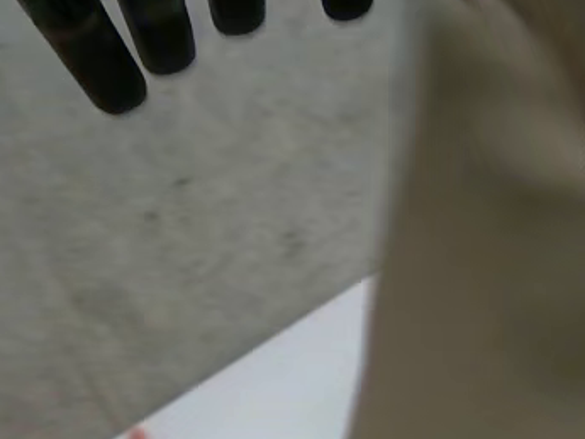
The spot at (290, 129) appears at a camera distance of 65.3 cm.
The spot at (29, 324) appears at a camera distance of 53.6 cm.
The spot at (260, 87) appears at a camera distance of 63.8 cm.
The spot at (158, 250) appears at a camera distance of 58.8 cm.
The spot at (172, 394) appears at a camera distance of 58.7 cm.
The spot at (80, 148) appears at a camera distance of 56.0 cm.
From where the picture was taken, the spot at (216, 411) is about 52.2 cm away.
